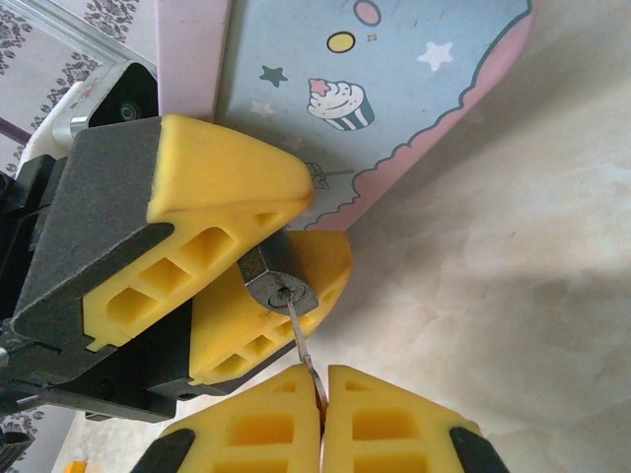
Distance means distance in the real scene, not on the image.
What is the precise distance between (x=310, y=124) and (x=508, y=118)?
0.289 ft

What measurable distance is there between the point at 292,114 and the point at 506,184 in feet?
0.27

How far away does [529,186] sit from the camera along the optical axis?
0.13 meters

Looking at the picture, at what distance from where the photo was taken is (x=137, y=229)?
7.6cm

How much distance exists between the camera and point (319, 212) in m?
0.13

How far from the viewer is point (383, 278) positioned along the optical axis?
0.547ft

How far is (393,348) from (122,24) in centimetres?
77.0

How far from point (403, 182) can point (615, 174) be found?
85 millimetres

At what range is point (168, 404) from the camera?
0.14 metres

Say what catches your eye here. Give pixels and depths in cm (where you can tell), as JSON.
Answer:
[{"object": "key", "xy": [301, 340]}, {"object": "tin", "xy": [394, 89], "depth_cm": 9.1}, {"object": "padlock", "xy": [279, 286], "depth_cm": 10.5}]

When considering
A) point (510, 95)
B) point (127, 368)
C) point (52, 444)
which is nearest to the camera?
point (127, 368)

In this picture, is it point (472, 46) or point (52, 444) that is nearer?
point (472, 46)

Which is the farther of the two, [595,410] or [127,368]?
[127,368]

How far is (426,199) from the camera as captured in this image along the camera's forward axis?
0.16 metres

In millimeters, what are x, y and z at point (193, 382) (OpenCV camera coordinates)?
(-41, 48, 131)

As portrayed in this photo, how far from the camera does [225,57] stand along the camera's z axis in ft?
0.29

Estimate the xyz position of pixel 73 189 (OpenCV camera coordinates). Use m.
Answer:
(-0.058, -0.012, 0.092)

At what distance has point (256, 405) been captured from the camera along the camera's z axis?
0.07m
